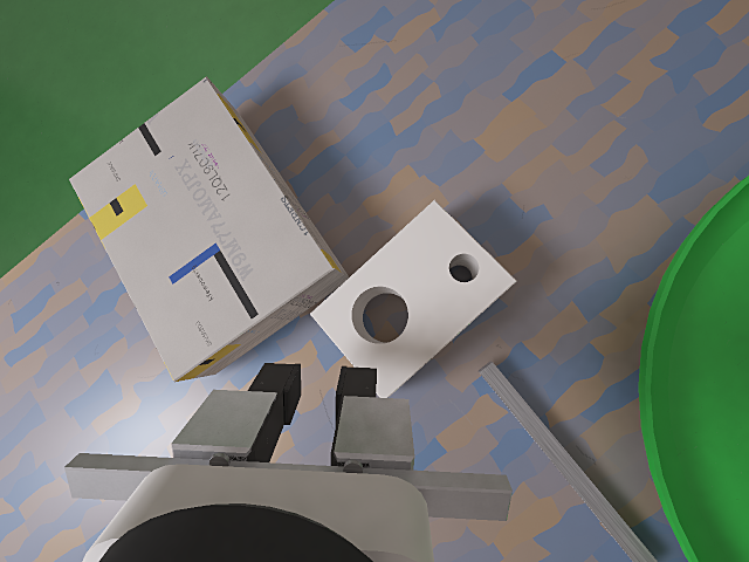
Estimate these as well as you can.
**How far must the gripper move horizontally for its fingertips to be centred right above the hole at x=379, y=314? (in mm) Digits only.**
34

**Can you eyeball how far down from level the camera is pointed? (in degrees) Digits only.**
78

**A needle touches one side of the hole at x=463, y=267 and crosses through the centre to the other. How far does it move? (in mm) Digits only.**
14

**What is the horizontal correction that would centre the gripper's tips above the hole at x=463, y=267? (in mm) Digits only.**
77

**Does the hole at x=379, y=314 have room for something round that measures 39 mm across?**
no

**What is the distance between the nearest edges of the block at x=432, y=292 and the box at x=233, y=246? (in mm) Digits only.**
6

